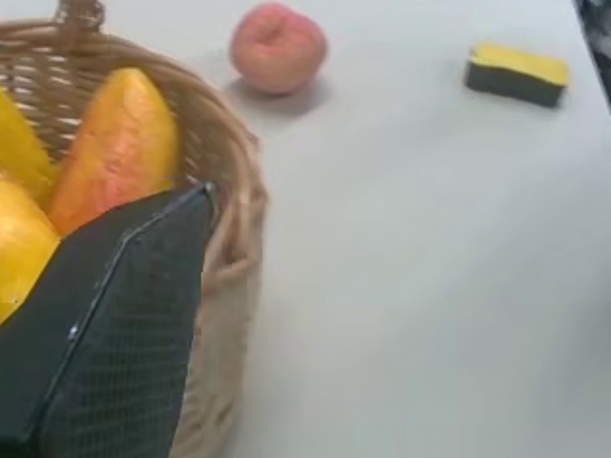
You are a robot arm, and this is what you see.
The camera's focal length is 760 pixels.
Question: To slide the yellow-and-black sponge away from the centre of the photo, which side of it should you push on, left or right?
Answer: left

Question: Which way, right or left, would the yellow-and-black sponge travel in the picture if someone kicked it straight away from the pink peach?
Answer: right

